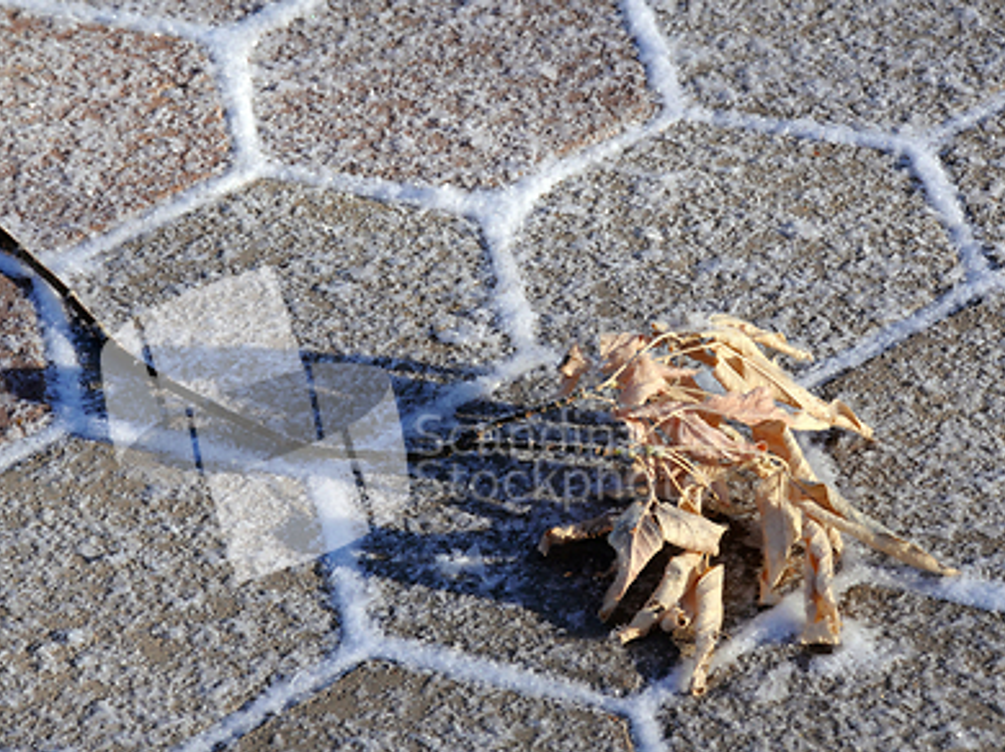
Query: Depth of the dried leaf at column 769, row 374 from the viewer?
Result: The estimated depth of the dried leaf at column 769, row 374 from the camera is 33.4 inches.
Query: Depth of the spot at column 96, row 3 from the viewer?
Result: The estimated depth of the spot at column 96, row 3 from the camera is 44.6 inches.
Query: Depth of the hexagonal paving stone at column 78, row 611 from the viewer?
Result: The estimated depth of the hexagonal paving stone at column 78, row 611 from the camera is 32.9 inches.
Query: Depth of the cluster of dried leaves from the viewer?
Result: The estimated depth of the cluster of dried leaves from the camera is 33.1 inches.
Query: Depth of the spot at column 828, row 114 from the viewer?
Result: The estimated depth of the spot at column 828, row 114 from the camera is 41.1 inches.
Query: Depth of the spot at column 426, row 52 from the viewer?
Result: The estimated depth of the spot at column 426, row 52 from the camera is 43.2 inches.
